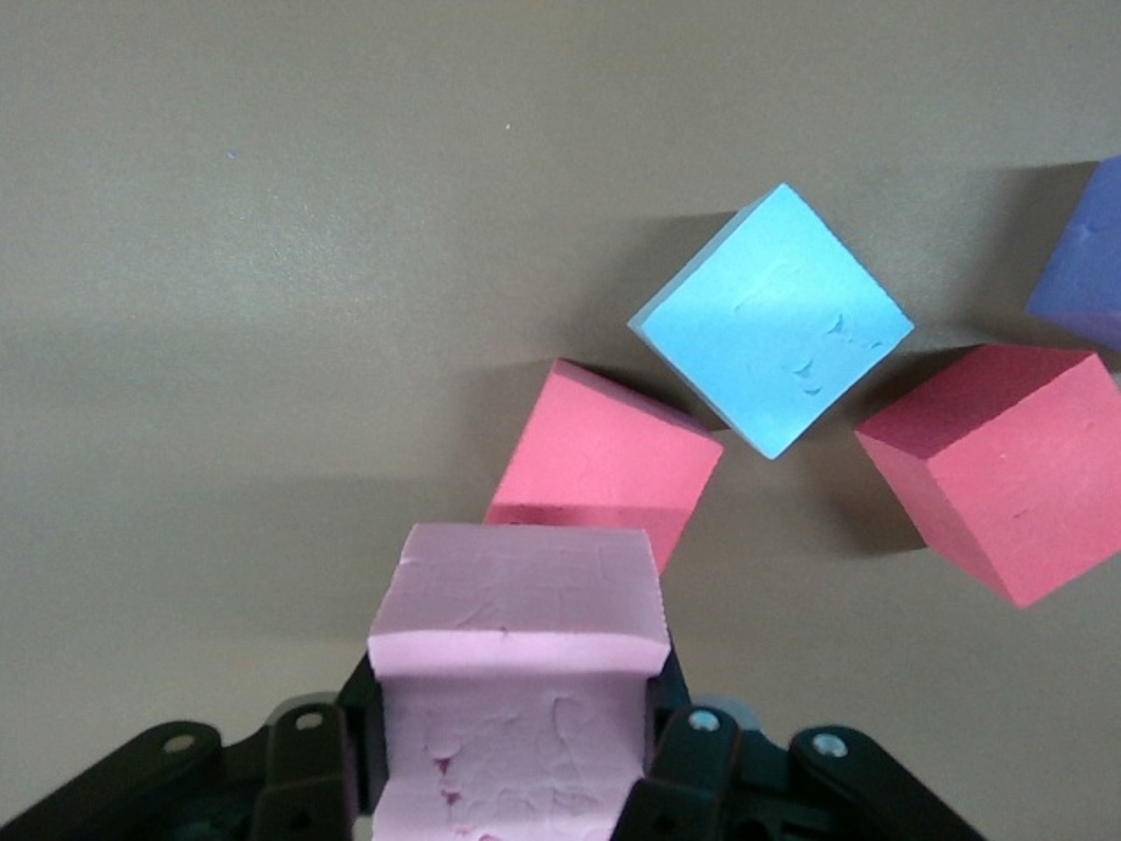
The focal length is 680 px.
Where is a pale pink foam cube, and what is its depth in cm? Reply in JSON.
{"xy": [519, 638], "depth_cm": 12.7}
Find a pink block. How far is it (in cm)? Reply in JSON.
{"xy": [999, 454], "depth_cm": 21.2}
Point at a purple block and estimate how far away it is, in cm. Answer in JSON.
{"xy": [1076, 296], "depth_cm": 23.7}
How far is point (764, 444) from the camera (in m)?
0.213
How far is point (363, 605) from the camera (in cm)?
28.9
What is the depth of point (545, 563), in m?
0.155
